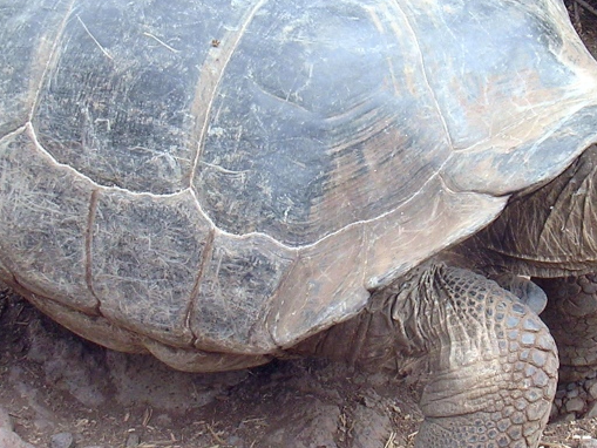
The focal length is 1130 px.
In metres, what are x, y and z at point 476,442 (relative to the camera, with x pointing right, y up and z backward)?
(0.44, -0.54, -2.83)

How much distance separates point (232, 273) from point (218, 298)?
82mm

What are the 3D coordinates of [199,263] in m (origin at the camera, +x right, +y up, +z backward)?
(-0.25, -0.10, -2.91)

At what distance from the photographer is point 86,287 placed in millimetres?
3127

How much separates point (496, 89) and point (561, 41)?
1.13 ft

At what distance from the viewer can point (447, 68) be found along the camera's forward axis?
2.87 meters

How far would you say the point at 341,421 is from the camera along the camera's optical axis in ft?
11.8

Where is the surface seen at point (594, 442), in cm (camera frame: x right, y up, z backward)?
(91, -67, -350)

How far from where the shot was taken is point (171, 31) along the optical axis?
296 centimetres

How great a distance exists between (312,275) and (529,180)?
58cm

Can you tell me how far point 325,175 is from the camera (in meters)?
2.81

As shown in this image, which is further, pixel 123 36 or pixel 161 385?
pixel 161 385

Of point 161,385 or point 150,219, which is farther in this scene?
point 161,385

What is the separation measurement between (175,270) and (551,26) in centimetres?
124

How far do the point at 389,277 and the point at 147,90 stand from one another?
809 millimetres

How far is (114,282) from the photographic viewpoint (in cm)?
306

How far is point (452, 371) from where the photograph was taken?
112 inches

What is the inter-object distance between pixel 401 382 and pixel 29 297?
1142 mm

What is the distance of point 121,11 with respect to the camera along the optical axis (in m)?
3.03

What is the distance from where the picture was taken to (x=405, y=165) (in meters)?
2.81

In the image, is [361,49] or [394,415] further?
[394,415]
